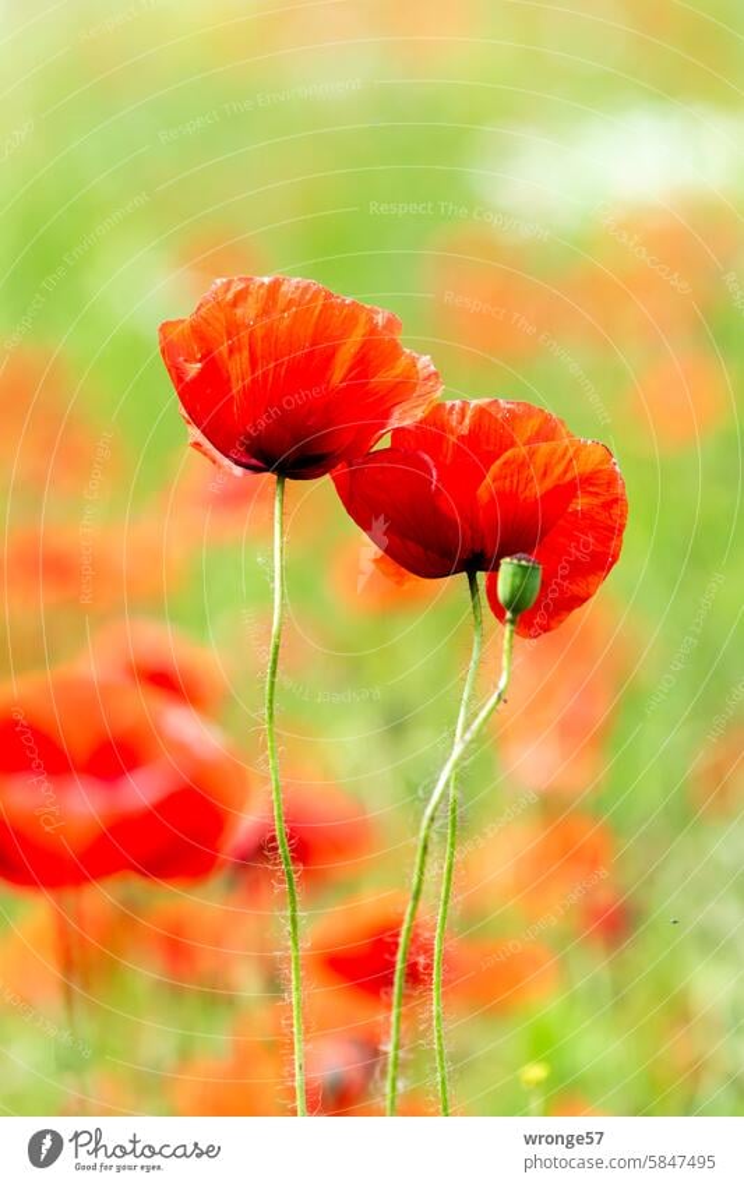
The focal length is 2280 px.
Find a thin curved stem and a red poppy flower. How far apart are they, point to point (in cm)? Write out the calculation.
Thin curved stem: pixel (277, 800), depth ≈ 53.6 cm
Red poppy flower: pixel (493, 500), depth ≈ 57.9 cm
Offset across the image ≈ 9.0 cm
Depth offset = 57.9 - 53.6 = 4.3 cm
Distance = sqrt(offset across the image^2 + depth offset^2) = sqrt(9.0^2 + 4.3^2) = 10.0 cm
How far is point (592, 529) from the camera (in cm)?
59.1
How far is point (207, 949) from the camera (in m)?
0.858
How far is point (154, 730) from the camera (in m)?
0.761
